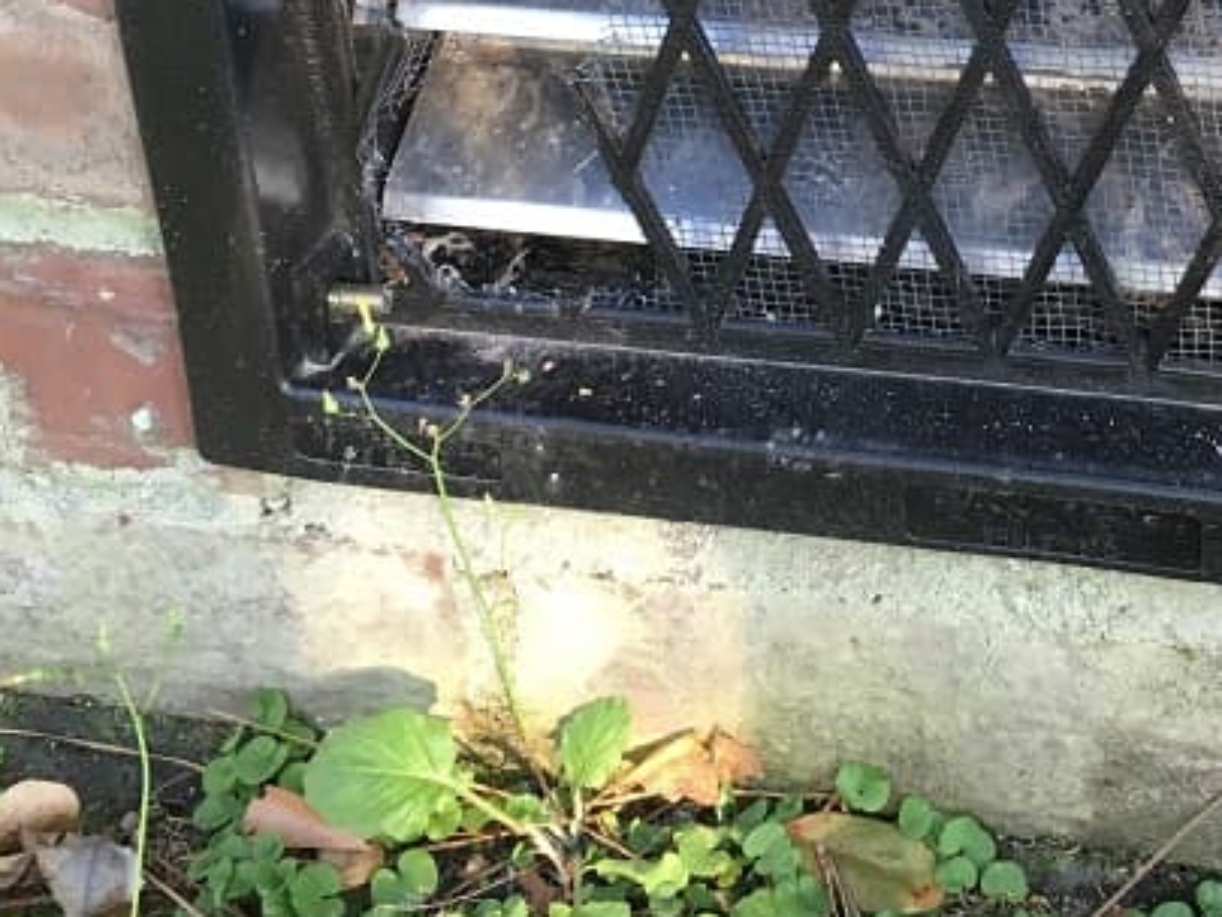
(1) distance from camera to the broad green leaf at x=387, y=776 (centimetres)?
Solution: 59.0
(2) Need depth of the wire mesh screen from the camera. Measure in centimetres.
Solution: 52.0
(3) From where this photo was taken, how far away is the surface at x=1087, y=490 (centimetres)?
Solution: 55.4
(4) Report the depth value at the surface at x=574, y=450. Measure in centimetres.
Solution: 57.4
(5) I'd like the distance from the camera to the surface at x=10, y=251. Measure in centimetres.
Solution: 58.9
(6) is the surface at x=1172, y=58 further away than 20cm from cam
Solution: Yes.
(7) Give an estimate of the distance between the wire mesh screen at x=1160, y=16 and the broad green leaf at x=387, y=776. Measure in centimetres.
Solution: 22.6
